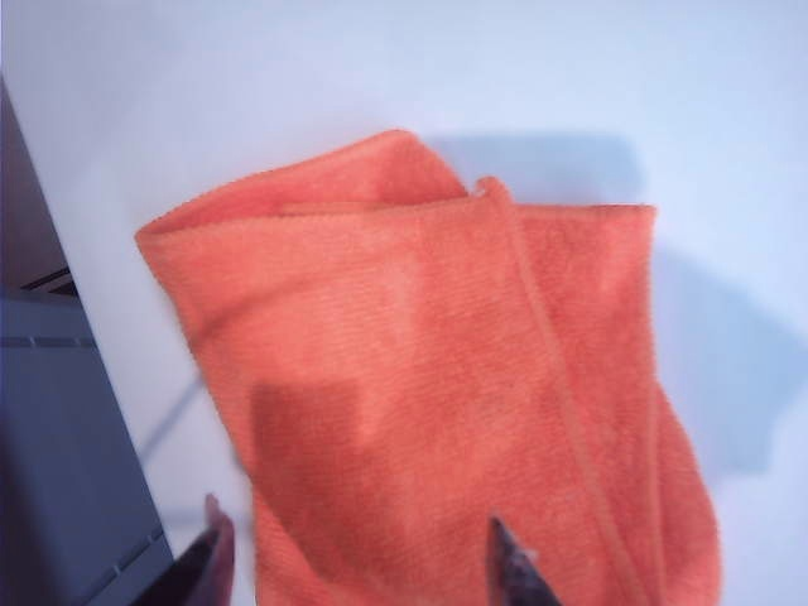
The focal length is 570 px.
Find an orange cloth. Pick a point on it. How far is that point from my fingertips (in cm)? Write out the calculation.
Where the fingertips would meet: pixel (357, 524), depth ≈ 9.6 cm
Orange cloth: pixel (415, 378), depth ≈ 17.4 cm
Ahead = object depth - fingertip depth = 17.4 - 9.6 = 7.8 cm
Right of the fingertips ≈ 1.0 cm
Down from the fingertips ≈ -1.4 cm
Total distance = √(ahead² + right² + down²) = √(7.8² + 1.0² + (-1.4)²) = 8.0 cm
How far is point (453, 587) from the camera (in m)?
0.17
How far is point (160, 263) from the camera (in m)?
0.16
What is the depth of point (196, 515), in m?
0.22
